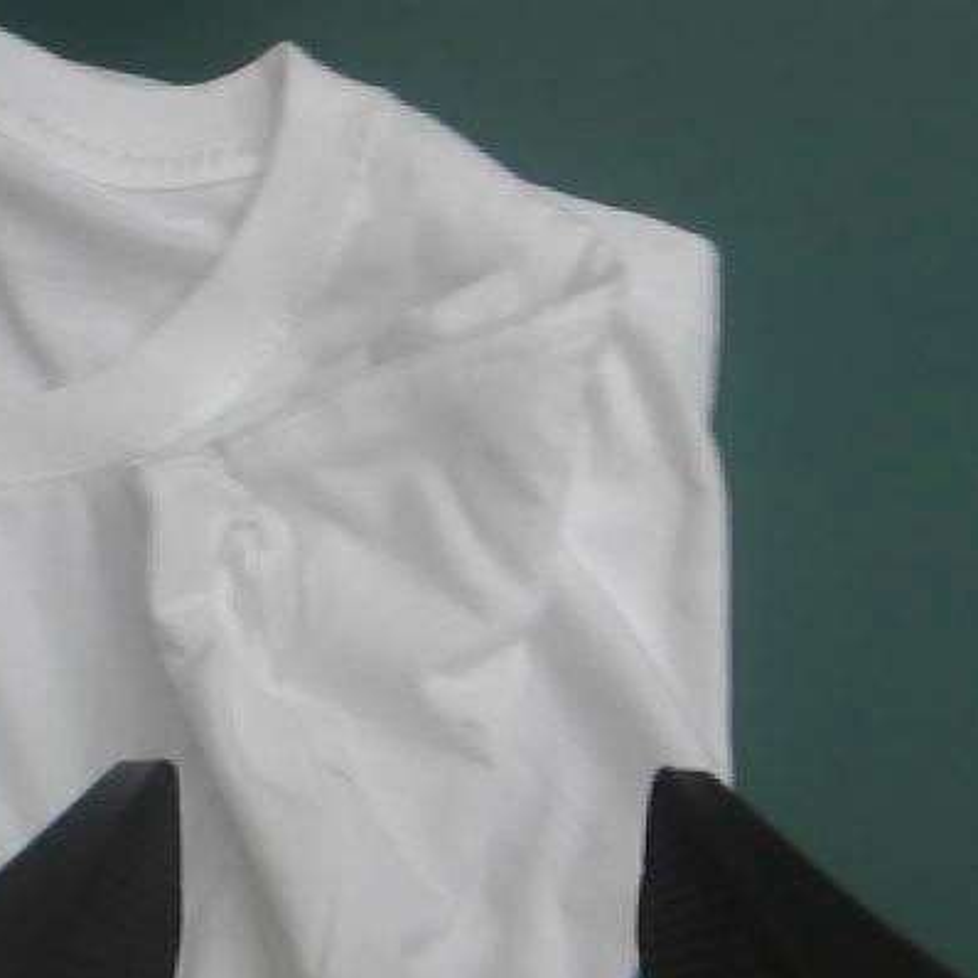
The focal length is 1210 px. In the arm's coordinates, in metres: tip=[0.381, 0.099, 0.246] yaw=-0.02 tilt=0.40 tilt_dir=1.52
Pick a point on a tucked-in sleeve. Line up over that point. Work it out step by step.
Tucked-in sleeve: pixel (426, 468)
Spot straight below the gripper: (387, 694)
Gap right in the image: about 0.008 m
Gap up in the image: about 0.054 m
Image right, in the arm's axes = (cos(yaw), sin(yaw)) = (cos(-0.02), sin(-0.02)) = (1.000, -0.020)
Image up, in the arm's axes = (-sin(yaw), cos(yaw)) = (0.020, 1.000)
Move = gap right * image right + gap up * image up = 0.008 * (1.000, -0.020) + 0.054 * (0.020, 1.000) = (0.009, 0.054) m
Goal = tip + move = (0.381, 0.099) + (0.009, 0.054) = (0.390, 0.153) m
Length of the move = sqrt(0.009^2 + 0.054^2) = 0.055 m
Lined up to begin with (within 0.02 m)? 0.055 >= 0.02, so no
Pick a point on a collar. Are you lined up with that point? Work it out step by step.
Collar: pixel (106, 394)
Spot straight below the gripper: (387, 694)
Gap right in the image: about -0.068 m
Gap up in the image: about 0.070 m
Image right, in the arm's axes = (cos(yaw), sin(yaw)) = (cos(-0.02), sin(-0.02)) = (1.000, -0.020)
Image up, in the arm's axes = (-sin(yaw), cos(yaw)) = (0.020, 1.000)
Move = gap right * image right + gap up * image up = -0.068 * (1.000, -0.020) + 0.070 * (0.020, 1.000) = (-0.067, 0.071) m
Goal = tip + move = (0.381, 0.099) + (-0.067, 0.071) = (0.314, 0.170) m
Length of the move = sqrt((-0.067)^2 + 0.071^2) = 0.098 m
Lined up (within 0.02 m)? 0.098 >= 0.02, so no
